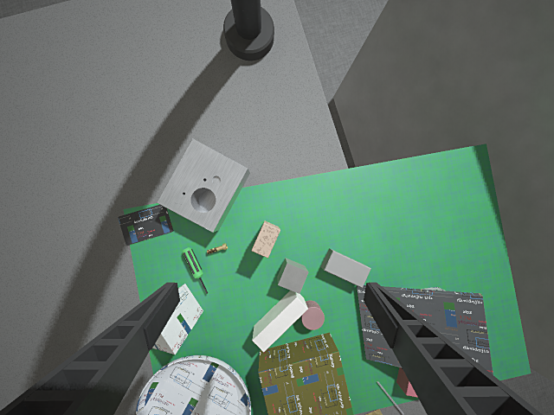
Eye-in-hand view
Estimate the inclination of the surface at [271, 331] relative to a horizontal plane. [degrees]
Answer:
1
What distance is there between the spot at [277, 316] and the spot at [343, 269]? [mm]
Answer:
135
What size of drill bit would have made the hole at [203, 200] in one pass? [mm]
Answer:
40
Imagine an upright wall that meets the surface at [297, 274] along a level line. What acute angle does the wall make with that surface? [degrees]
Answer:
90
